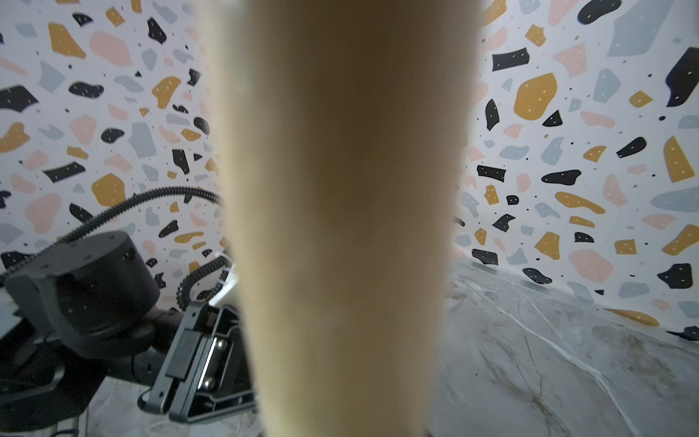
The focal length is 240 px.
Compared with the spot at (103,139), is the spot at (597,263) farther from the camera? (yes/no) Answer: No.
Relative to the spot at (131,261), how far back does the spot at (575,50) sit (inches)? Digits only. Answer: 5.9
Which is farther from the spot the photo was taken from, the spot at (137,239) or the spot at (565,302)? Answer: spot at (137,239)
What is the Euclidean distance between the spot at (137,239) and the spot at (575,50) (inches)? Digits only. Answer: 34.8
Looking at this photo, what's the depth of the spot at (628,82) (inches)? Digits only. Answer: 12.8
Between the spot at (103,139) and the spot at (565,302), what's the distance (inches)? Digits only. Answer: 37.3
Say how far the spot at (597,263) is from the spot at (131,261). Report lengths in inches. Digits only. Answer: 25.8
